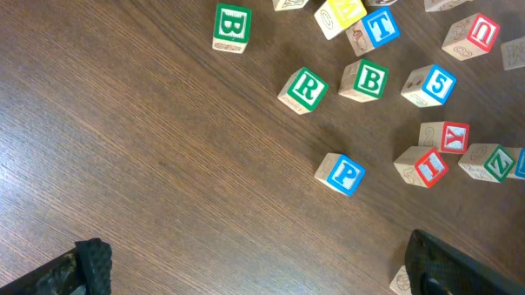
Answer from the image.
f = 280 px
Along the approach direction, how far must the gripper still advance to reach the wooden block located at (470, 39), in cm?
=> 22.9 centimeters
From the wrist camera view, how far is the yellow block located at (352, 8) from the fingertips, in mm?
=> 251 millimeters
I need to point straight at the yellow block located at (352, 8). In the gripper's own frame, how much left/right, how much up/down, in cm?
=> right 9.5 centimeters; up 7.8 centimeters
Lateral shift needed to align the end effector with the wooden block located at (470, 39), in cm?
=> right 22.0 centimeters
